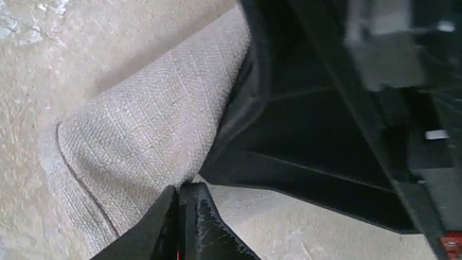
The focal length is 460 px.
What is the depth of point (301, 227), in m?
0.190
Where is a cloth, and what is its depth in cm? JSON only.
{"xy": [124, 151], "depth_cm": 14.9}
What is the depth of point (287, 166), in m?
0.141
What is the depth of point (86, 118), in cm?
15.2
